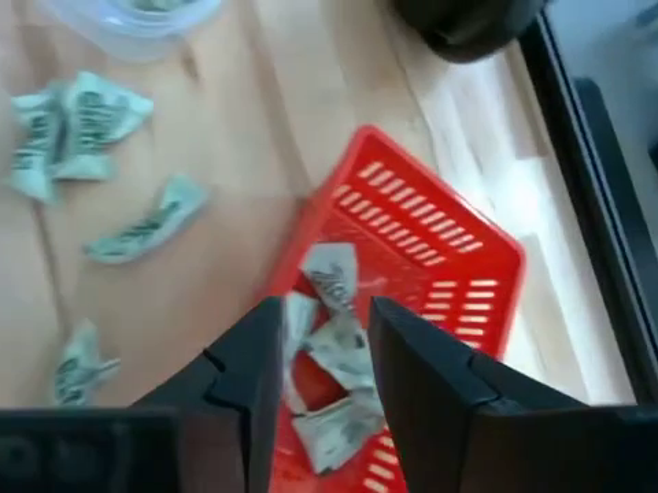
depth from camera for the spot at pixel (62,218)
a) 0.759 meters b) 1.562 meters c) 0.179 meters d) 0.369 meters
c
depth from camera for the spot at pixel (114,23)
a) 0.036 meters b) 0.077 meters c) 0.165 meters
c
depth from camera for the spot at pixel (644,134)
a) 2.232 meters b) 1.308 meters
a
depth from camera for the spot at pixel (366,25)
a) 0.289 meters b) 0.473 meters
a
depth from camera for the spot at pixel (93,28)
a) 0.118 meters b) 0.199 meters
b
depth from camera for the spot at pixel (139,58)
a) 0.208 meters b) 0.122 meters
a
